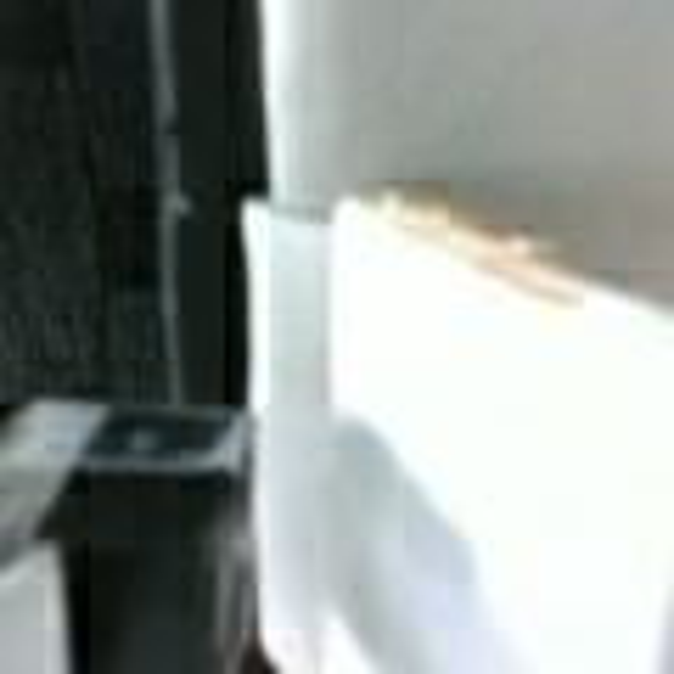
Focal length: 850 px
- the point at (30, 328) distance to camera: 23 cm
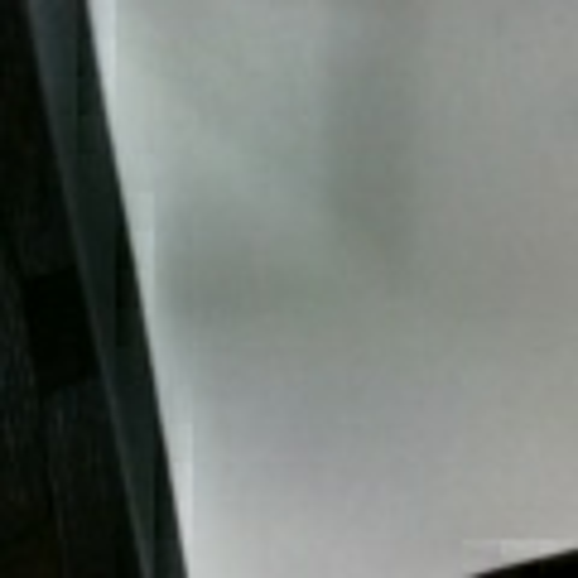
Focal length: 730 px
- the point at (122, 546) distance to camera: 19 cm
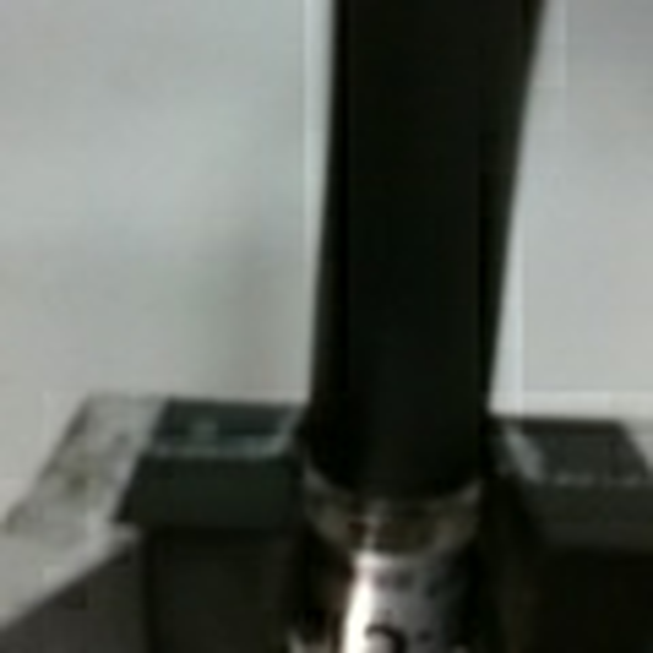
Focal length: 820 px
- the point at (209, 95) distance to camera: 11 cm
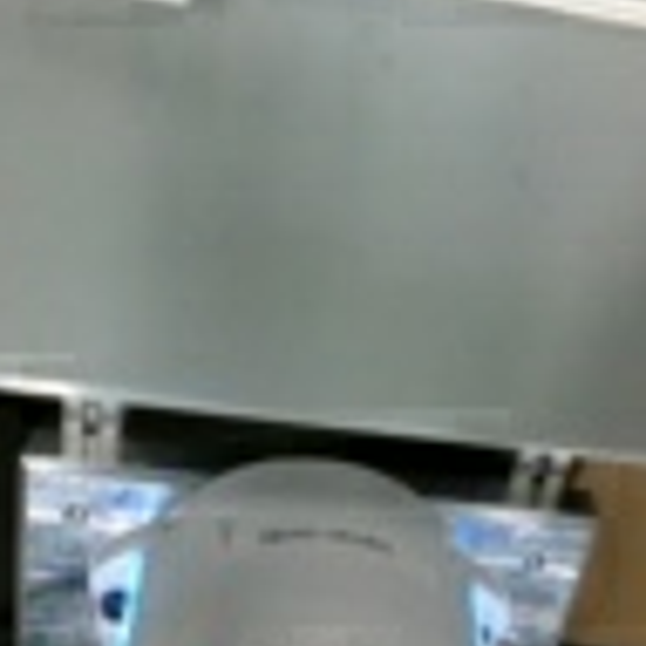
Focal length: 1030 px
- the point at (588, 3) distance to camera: 25 cm
